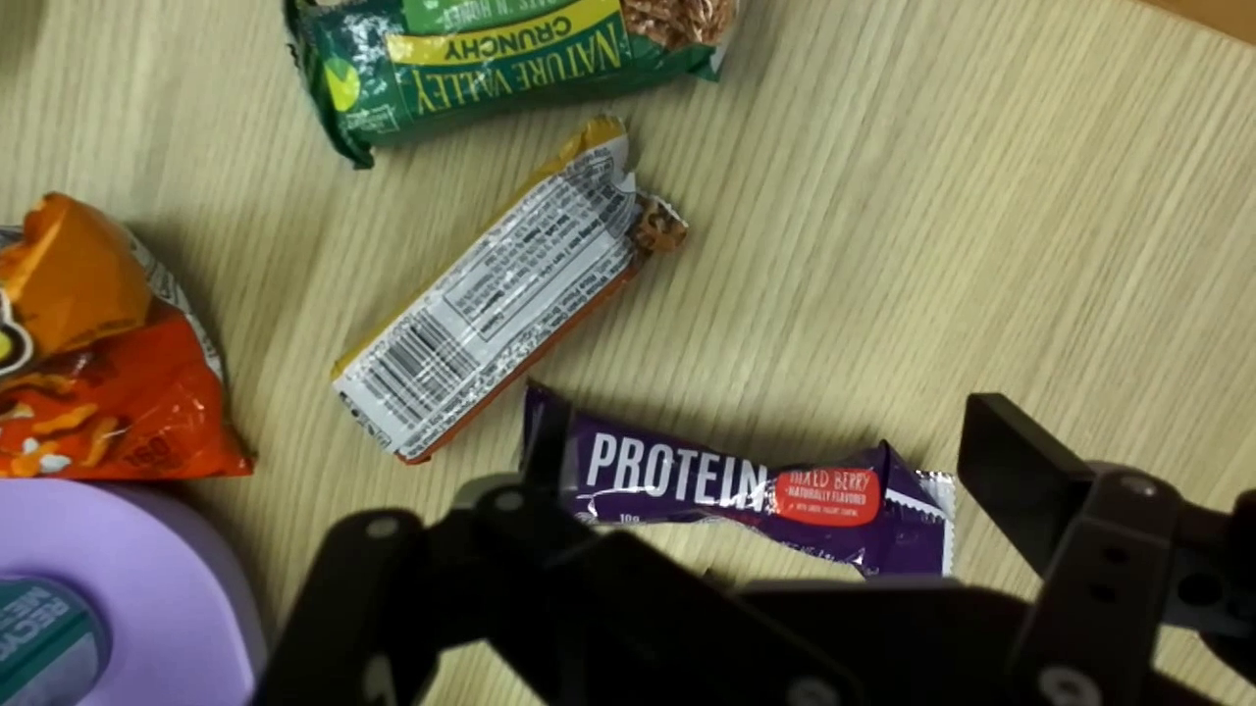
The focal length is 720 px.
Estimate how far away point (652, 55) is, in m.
0.203
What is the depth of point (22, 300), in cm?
17.9
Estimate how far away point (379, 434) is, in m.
0.229
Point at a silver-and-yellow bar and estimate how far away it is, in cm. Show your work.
Position in the image: (491, 294)
Edges: (357, 420), (636, 182)
Span in pixels = √((636 − 357)² + (420 − 182)²) = 367 px
True span ≈ 11.6 cm
Distance = focal length × true span ÷ span in pixels = 720 × 11.6 ÷ 367 = 22.8 cm
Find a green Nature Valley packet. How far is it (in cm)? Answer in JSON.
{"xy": [511, 70], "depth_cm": 20.1}
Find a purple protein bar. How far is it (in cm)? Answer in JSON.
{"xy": [677, 470], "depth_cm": 22.5}
